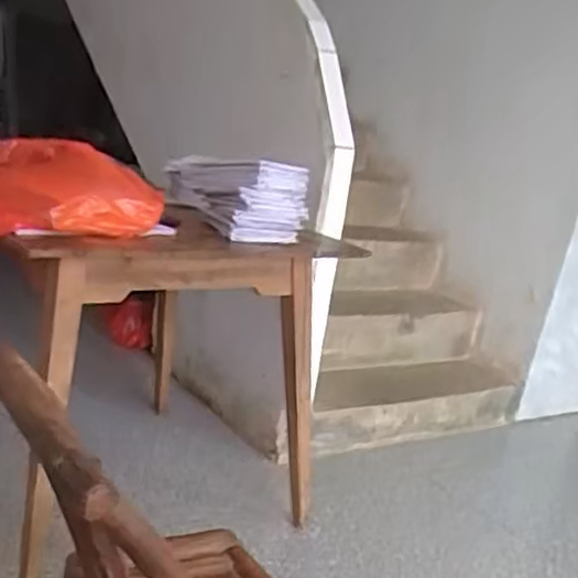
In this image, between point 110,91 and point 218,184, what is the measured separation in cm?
137.9

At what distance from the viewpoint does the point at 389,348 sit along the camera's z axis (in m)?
2.302

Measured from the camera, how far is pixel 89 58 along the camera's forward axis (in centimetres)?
270.0

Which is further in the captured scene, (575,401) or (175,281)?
(575,401)

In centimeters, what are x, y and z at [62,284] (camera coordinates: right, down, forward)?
(-34.5, -0.6, 111.1)

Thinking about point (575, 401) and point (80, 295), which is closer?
point (80, 295)

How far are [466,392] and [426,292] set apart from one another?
0.413 metres

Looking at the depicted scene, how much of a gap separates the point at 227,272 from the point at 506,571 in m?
0.865

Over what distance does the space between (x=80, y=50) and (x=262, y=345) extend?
4.462 ft

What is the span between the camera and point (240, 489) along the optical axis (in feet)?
5.545

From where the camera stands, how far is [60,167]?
1.162m

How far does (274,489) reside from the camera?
5.568 feet

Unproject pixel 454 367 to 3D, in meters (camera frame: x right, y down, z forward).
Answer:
(0.520, 0.254, 2.374)

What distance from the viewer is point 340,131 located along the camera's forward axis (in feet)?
5.767

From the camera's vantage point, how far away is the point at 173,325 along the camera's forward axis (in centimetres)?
211.0

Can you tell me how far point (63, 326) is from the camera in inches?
45.04

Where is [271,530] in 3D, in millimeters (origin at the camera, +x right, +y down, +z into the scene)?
(-37, 517, 1527)

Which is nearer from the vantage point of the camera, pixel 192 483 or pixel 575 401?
pixel 192 483

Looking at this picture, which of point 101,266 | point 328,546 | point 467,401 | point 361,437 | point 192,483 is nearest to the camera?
point 101,266

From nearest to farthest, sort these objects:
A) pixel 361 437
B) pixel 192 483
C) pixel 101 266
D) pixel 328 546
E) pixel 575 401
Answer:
1. pixel 101 266
2. pixel 328 546
3. pixel 192 483
4. pixel 361 437
5. pixel 575 401

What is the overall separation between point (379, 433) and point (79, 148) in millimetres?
1199

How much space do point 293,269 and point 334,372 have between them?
0.849 meters

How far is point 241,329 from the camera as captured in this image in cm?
201.9
